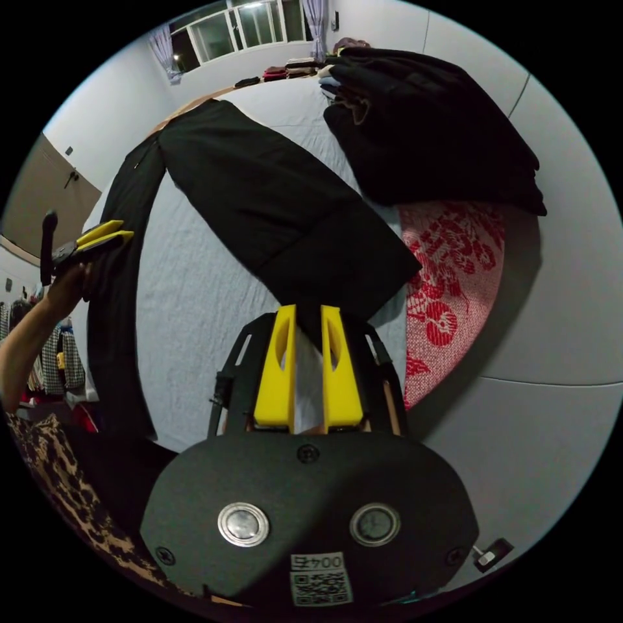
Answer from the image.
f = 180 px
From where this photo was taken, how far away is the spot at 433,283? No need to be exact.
8 inches
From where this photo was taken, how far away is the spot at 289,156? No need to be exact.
9 inches
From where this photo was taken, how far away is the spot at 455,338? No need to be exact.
7 inches
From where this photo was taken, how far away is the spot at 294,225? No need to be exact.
8 inches
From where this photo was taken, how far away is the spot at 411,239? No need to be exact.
8 inches
